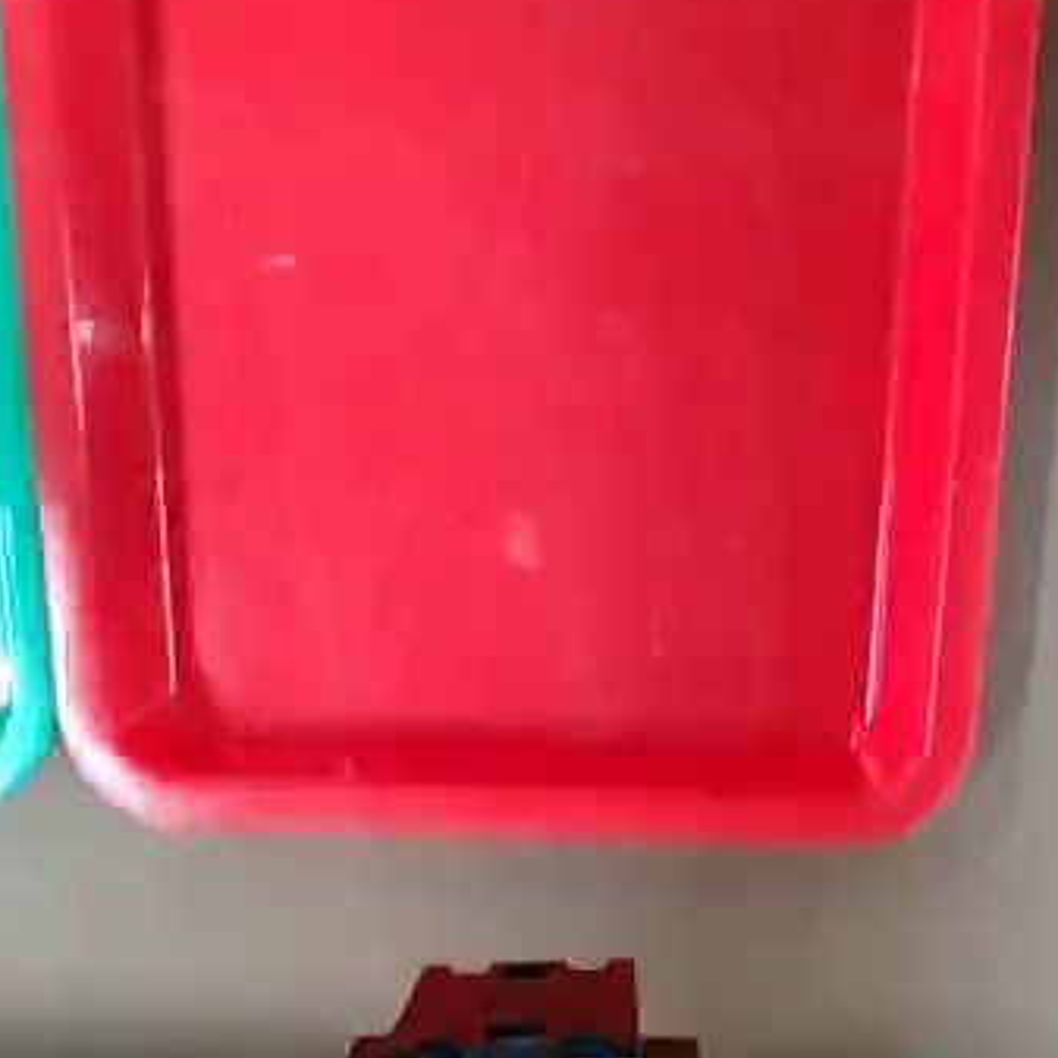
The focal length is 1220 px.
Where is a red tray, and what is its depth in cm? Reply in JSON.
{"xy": [522, 271], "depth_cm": 34.5}
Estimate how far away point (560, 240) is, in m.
0.342
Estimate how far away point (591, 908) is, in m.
0.390
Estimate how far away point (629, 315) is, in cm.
34.6
